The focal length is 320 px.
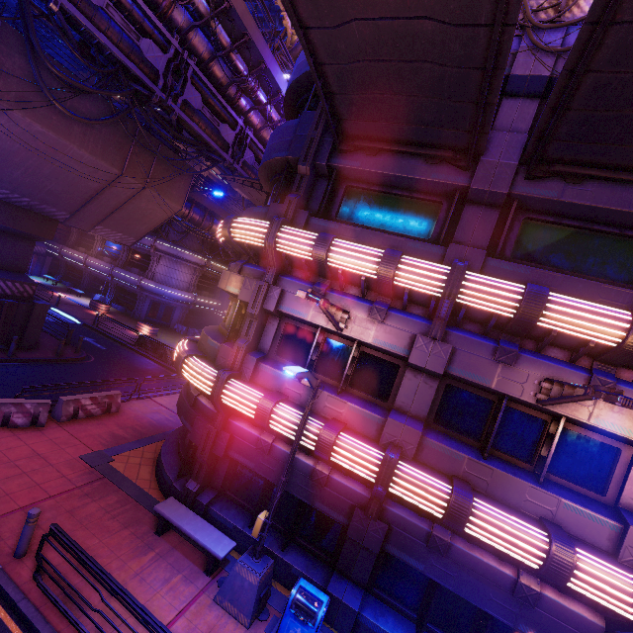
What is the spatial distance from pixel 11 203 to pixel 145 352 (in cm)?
1243

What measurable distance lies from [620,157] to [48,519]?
1592 centimetres

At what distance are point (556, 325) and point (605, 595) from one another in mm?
4963

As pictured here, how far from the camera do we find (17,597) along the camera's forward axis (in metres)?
6.32

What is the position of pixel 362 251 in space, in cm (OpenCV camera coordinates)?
(117, -165, 806)

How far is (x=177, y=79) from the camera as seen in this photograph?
637 inches

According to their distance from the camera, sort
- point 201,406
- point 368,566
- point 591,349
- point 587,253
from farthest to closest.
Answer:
point 201,406 > point 368,566 > point 587,253 > point 591,349

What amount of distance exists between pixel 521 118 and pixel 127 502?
15600mm

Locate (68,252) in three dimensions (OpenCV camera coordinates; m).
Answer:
(-30.92, -7.96, 39.50)

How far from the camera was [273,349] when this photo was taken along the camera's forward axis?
400 inches

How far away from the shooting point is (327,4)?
566 cm

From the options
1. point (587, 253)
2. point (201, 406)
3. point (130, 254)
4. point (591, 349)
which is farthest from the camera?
point (130, 254)

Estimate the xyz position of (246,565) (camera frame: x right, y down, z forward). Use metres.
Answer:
(-1.69, 6.03, 7.67)

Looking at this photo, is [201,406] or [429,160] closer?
[429,160]

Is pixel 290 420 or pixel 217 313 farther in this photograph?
pixel 217 313

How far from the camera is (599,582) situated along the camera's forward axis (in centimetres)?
580

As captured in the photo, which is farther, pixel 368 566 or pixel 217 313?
pixel 217 313

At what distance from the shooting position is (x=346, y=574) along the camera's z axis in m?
8.52

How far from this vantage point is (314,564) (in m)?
8.78

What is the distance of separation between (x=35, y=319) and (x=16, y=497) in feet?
42.7

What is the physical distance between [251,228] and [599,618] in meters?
12.0

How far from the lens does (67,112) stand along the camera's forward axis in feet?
38.9

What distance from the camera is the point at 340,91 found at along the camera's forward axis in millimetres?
7738
